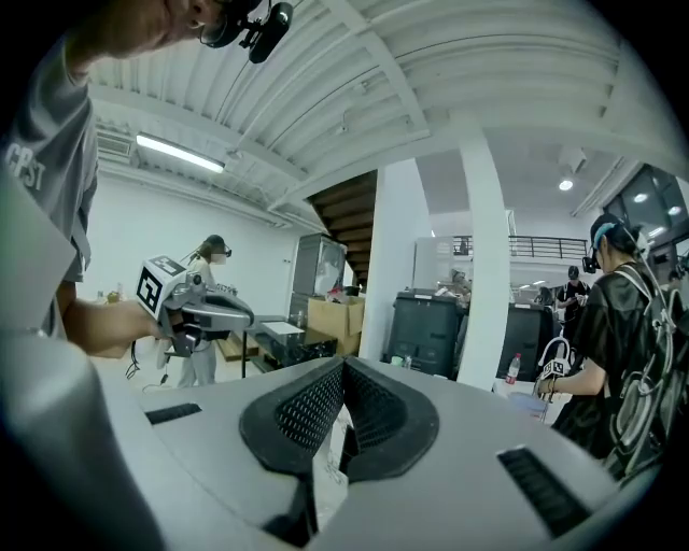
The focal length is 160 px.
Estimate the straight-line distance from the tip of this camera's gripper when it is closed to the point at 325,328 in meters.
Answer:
1.455

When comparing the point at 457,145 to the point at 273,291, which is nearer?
the point at 457,145

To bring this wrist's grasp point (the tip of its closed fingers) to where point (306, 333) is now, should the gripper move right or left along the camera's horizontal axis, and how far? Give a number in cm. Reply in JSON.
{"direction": "left", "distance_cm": 34.4}

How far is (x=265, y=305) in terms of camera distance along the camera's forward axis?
3408 millimetres

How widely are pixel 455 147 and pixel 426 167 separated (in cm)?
188.6

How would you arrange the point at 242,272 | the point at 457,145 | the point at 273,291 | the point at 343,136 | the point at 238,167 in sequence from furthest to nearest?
the point at 273,291 → the point at 242,272 → the point at 238,167 → the point at 343,136 → the point at 457,145

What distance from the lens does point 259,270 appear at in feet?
10.903

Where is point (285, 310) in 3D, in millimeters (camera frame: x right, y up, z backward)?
(-1451, -835, -3792)

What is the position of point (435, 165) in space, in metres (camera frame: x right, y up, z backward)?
(1.699, 2.097, -2.470)

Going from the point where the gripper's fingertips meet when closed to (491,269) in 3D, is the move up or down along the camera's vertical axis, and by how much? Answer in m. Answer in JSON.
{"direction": "up", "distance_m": 0.092}

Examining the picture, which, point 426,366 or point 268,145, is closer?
point 426,366

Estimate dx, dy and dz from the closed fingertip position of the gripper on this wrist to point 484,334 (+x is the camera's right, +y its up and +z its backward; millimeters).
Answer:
(782, -268, -601)

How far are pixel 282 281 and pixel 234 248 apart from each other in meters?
1.336

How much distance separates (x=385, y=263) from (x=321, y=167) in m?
1.602

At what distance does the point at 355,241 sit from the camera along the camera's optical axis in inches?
121.30

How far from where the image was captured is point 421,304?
126.1 cm

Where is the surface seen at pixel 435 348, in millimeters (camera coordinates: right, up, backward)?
(715, -569, -1128)

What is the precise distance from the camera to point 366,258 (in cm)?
327.6

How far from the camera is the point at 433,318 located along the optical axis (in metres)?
1.185

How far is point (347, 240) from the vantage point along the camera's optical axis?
10.076 ft

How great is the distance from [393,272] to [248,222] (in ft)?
10.306

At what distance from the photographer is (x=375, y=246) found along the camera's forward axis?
1518mm

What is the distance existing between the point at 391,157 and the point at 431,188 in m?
2.413

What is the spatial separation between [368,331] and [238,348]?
7.123 feet

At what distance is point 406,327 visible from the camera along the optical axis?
4.260ft

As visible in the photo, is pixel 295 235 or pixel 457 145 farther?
pixel 295 235

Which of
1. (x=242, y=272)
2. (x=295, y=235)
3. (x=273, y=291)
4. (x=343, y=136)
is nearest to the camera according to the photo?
(x=343, y=136)
